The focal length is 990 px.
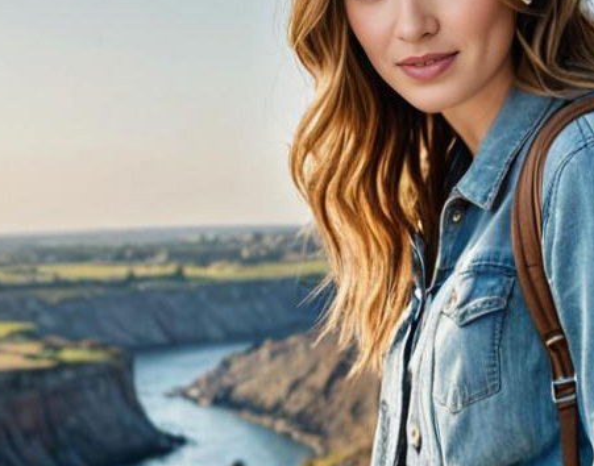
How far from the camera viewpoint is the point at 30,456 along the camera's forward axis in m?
55.1

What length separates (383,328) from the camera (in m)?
2.54

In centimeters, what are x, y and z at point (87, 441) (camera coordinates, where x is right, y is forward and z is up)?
(-1255, 5848, -1252)

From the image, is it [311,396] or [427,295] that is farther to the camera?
[311,396]

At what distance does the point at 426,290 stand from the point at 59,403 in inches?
2287

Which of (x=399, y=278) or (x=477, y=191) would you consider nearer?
(x=477, y=191)

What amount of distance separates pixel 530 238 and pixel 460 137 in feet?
2.69

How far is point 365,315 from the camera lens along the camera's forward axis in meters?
2.56

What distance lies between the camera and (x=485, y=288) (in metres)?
1.74

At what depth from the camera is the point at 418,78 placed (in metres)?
2.03

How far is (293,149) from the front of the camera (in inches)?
98.3

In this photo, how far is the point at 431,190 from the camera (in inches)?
96.1

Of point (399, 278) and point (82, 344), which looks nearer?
point (399, 278)

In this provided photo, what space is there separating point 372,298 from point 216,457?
2338 inches

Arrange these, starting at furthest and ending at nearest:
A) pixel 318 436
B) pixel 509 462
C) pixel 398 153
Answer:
pixel 318 436 > pixel 398 153 > pixel 509 462

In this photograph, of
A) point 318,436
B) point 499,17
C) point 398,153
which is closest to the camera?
point 499,17

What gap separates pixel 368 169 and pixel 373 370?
61cm

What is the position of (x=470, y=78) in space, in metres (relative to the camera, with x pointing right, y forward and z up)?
(0.35, 2.00, 0.31)

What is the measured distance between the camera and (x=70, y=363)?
59001mm

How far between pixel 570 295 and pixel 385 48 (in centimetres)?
74

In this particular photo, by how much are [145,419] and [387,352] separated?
62.9 m

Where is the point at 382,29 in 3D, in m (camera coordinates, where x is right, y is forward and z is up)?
(0.17, 2.03, 0.41)

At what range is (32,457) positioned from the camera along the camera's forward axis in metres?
55.1
